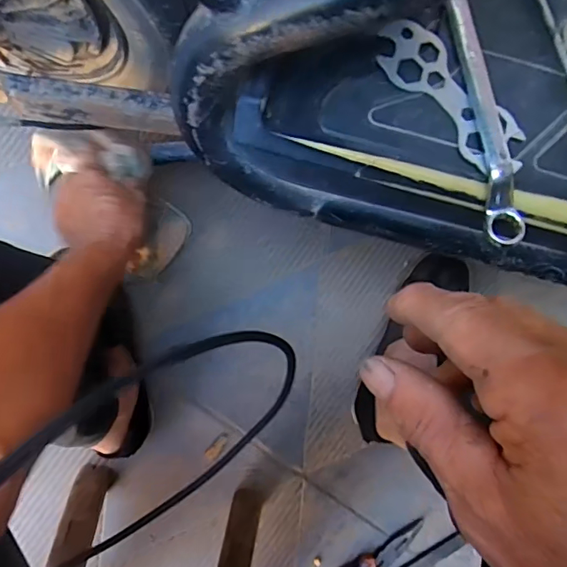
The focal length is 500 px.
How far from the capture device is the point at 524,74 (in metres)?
0.348

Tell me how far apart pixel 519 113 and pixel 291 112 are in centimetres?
16.1

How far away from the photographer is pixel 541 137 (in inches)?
13.49

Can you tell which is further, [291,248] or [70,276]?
[291,248]

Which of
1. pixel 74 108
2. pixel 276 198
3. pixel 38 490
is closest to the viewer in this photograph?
pixel 276 198

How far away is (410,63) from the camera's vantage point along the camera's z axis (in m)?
0.332

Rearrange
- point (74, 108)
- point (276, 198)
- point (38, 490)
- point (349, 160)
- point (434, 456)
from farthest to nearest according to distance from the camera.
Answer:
point (38, 490) → point (74, 108) → point (276, 198) → point (349, 160) → point (434, 456)

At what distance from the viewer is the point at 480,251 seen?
39.3 centimetres

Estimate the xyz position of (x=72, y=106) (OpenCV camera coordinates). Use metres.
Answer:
(-0.175, -0.147, 0.411)

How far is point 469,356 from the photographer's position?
0.494ft

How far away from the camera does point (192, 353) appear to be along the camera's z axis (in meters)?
0.634

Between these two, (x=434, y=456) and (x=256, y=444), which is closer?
(x=434, y=456)

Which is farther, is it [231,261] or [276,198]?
[231,261]

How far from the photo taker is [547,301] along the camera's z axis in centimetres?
66.6

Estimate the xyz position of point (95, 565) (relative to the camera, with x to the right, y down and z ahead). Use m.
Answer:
(-0.241, 0.361, 0.635)

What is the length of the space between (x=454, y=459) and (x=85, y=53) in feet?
1.598

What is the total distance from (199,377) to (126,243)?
0.272 m

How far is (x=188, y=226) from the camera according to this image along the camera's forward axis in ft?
2.008

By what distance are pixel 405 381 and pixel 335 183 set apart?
0.205 meters

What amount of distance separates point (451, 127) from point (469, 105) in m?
0.020

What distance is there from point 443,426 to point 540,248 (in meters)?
0.294

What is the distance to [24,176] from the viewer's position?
2.000ft

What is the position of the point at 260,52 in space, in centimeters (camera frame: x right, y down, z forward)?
(-1.1, -11.2, 24.0)
